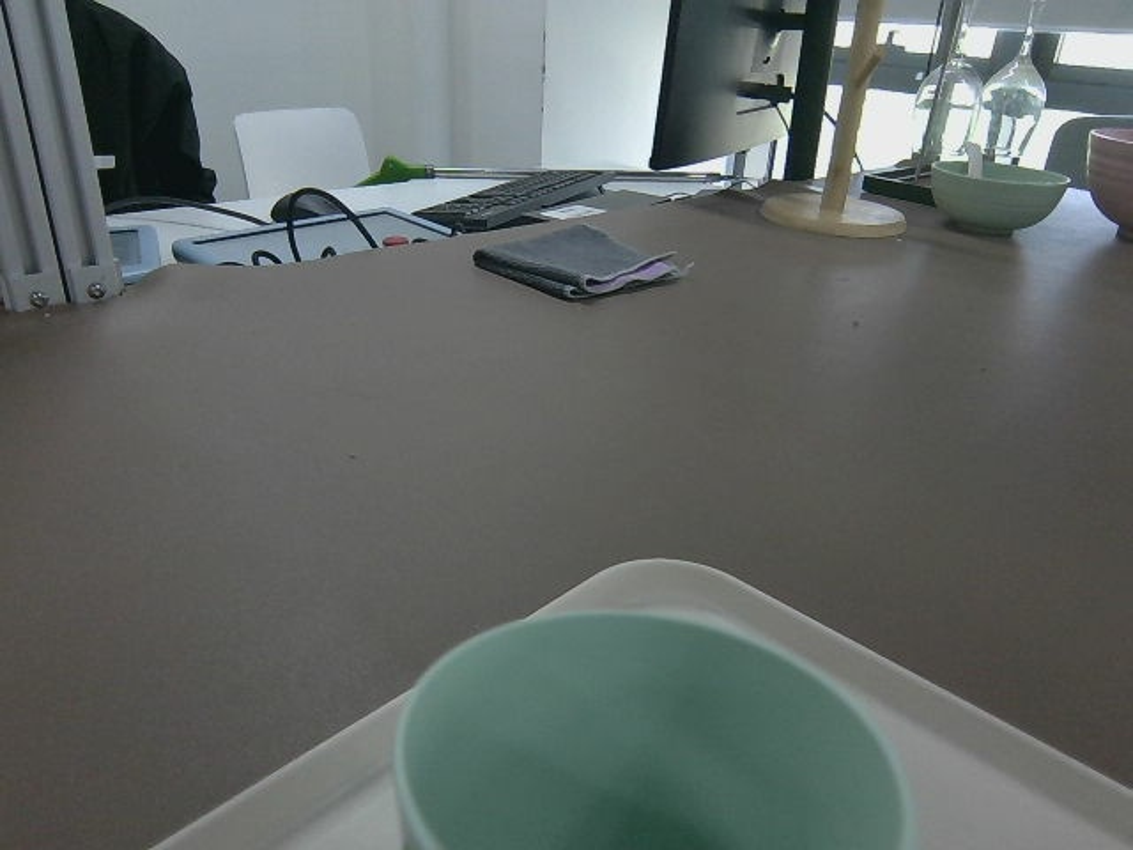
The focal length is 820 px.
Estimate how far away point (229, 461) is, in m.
0.367
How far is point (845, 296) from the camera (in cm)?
63.4
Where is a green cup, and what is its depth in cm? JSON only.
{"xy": [595, 730], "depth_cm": 16.6}
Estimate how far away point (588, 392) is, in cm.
45.3
